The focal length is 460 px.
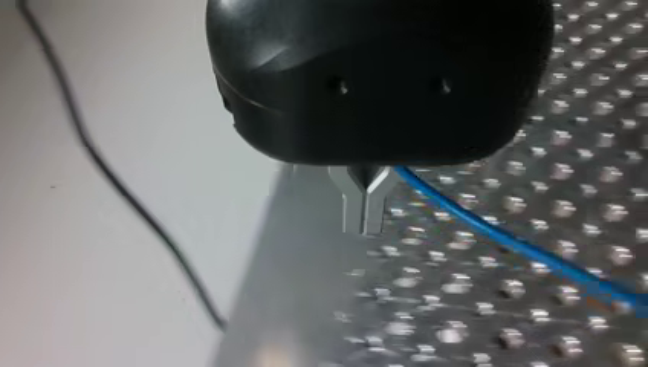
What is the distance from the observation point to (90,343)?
0.212 metres

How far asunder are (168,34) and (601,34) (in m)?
0.280

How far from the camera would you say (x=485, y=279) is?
0.628ft

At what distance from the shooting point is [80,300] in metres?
0.226

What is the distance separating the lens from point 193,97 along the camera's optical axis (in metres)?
0.294

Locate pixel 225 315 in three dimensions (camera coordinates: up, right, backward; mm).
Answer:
(-51, -45, -203)

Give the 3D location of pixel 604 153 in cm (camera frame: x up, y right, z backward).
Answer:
(2.0, 12.7, -21.5)

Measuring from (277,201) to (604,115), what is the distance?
165mm

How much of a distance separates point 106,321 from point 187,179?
0.269 ft

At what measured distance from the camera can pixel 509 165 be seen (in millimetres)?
220

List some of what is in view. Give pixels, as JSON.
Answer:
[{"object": "blue cable", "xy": [521, 246]}, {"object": "black wire", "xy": [112, 176]}]

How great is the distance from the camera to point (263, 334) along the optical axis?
19.3 centimetres

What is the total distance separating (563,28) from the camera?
10.46 inches

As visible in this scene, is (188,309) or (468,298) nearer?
(468,298)

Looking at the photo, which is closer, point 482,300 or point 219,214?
point 482,300

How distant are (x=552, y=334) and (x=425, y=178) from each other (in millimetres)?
86

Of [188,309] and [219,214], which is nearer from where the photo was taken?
[188,309]

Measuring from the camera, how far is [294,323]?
0.194m
